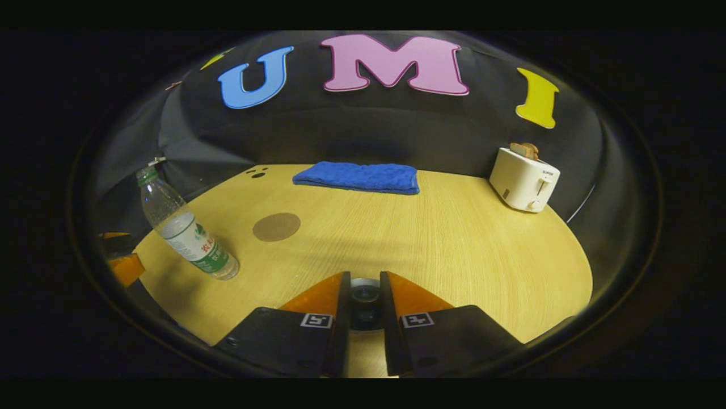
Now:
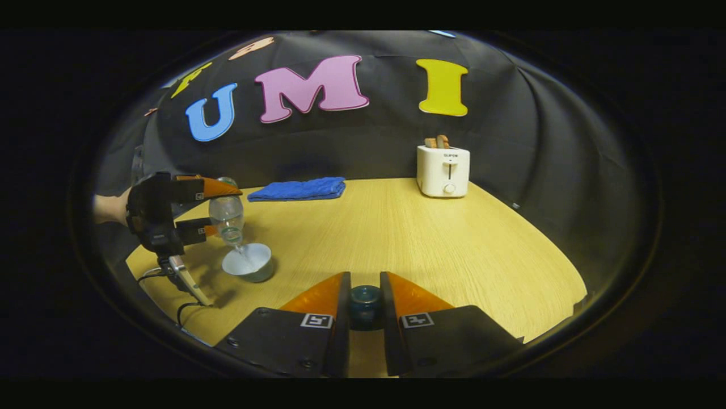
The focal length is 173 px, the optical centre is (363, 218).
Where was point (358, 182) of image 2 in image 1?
[427, 174]
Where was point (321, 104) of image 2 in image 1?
[411, 81]
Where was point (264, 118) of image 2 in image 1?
[329, 85]
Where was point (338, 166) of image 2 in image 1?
[408, 153]
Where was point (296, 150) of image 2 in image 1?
[364, 128]
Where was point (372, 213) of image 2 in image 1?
[466, 229]
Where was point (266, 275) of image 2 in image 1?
hidden
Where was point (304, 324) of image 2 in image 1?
on the gripper
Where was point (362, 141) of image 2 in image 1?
[445, 135]
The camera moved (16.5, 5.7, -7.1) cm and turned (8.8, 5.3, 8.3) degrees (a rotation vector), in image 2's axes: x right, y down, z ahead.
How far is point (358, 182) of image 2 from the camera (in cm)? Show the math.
Same point in image 1: (427, 174)
Lens distortion: too large to triangulate
Depth ≈ 60.4 cm
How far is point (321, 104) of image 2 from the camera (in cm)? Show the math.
Same point in image 1: (411, 81)
Lens distortion: too large to triangulate
Depth ≈ 40.4 cm
